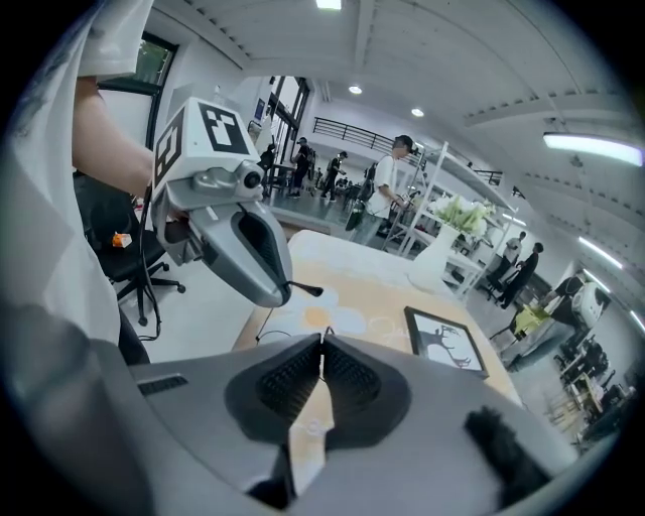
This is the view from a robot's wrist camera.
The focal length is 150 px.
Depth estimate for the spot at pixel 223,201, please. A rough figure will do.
0.1 m
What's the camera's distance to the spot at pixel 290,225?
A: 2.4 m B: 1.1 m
A
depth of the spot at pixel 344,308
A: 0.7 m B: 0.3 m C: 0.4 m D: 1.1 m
B
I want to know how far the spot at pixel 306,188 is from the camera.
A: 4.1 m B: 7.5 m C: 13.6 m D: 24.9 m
A
